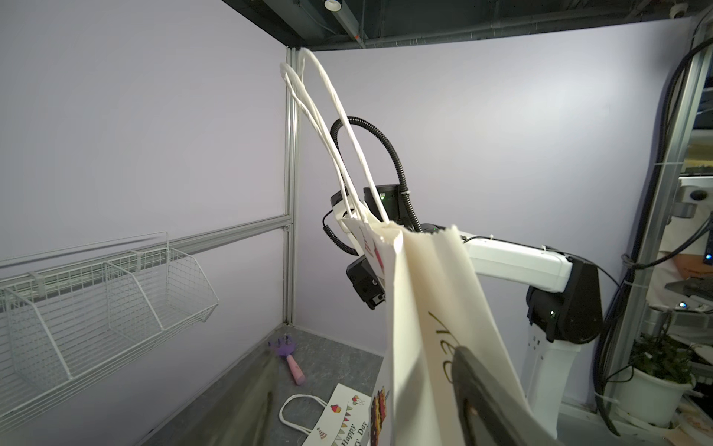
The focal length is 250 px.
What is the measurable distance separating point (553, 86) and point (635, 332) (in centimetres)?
60.8

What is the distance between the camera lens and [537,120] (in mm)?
653

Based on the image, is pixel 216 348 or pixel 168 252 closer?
pixel 168 252

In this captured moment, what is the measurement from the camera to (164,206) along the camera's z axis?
1.778 feet

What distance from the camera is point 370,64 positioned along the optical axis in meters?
0.786

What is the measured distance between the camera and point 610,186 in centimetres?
61.7

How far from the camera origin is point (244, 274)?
0.781m

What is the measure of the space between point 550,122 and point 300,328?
0.996m

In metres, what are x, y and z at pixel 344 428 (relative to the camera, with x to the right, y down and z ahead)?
(-0.037, 0.461, 0.589)

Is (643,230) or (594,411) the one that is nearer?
(643,230)

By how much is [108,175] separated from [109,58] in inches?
7.41

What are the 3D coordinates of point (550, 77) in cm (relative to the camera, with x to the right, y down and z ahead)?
(48.4, -33.8, 63.3)

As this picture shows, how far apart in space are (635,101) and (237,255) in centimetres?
108.5

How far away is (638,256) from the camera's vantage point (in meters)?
0.599

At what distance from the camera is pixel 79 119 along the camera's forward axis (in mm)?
407

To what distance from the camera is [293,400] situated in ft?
2.147

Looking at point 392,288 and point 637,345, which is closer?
point 392,288

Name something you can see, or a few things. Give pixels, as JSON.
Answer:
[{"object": "paper bag", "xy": [424, 309]}]
